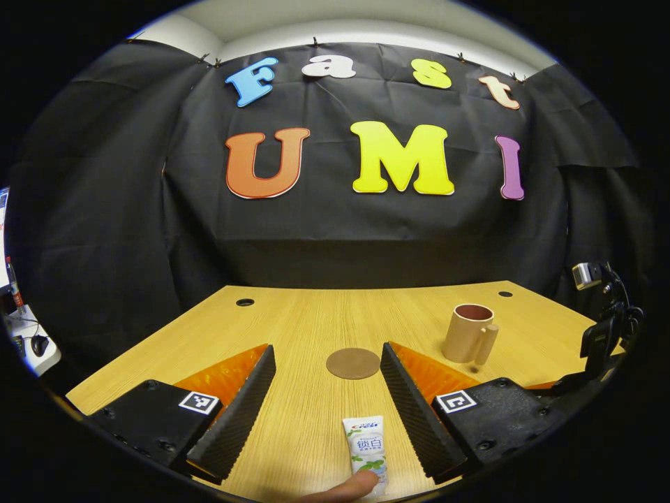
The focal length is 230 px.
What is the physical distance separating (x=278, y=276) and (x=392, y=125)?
0.678m

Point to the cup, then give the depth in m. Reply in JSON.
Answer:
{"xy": [470, 333], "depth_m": 0.268}

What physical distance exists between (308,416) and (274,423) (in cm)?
4.3

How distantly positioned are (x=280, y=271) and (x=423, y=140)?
68.0 centimetres

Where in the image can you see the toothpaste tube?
(363,447)

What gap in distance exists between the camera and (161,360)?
253 millimetres

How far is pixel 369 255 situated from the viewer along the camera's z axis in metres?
0.670

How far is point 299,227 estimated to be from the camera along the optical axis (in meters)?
0.659

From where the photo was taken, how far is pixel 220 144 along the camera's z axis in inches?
24.36

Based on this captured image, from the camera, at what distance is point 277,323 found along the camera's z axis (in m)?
0.446

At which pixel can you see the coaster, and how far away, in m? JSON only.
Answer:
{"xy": [353, 363], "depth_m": 0.315}

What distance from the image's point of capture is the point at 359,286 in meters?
0.692

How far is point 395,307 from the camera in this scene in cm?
54.1

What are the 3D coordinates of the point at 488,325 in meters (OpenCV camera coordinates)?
(0.220, 0.119, 0.249)

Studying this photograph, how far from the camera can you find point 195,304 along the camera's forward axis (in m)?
0.661

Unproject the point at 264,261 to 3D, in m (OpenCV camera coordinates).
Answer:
(-0.220, 0.035, 0.668)

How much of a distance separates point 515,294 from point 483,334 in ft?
1.601
